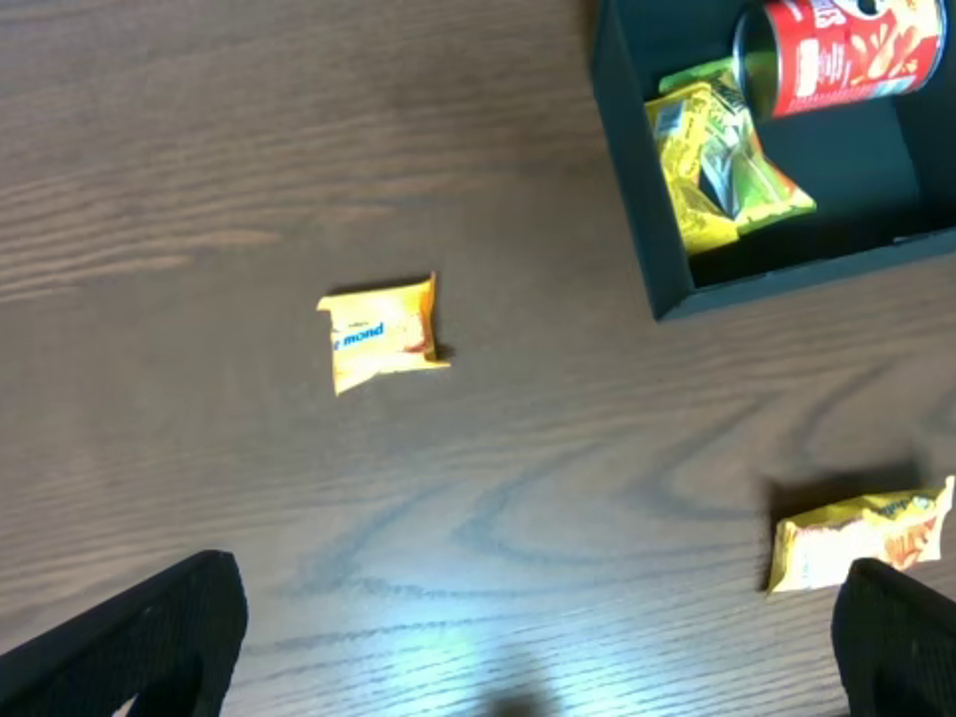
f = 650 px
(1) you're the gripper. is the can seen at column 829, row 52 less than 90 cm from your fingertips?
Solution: Yes
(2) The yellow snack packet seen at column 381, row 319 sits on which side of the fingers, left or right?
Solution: Pretty sure it's left.
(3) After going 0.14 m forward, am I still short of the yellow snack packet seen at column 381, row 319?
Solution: Yes
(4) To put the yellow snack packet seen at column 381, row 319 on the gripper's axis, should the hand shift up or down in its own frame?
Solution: The gripper should go down.
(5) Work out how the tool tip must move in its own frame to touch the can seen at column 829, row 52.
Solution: You'd move 16.9 cm right, 6.8 cm up and 33.9 cm forward.
